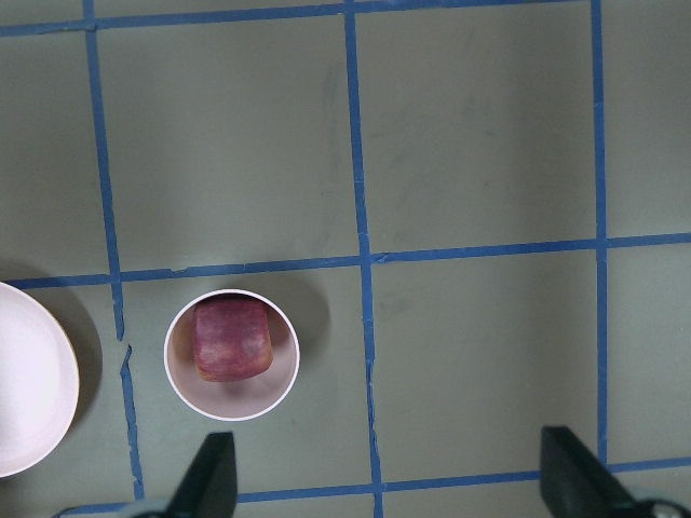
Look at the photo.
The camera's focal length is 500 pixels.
how far sideways is the apple @ <231, 342> from the tool tip
Roughly is fine.

Left by 0.11m.

Which way should I jog the tool to line it up with the bowl @ <279, 386>, left or right?

Left.

How far does the arm still need to advance before the fingertips are even with the bowl @ <279, 386>? Roughly is fine.

0.30m.

How far should the end effector advance along its axis to be level with the apple @ <231, 342>? Roughly is fine.

0.27m.

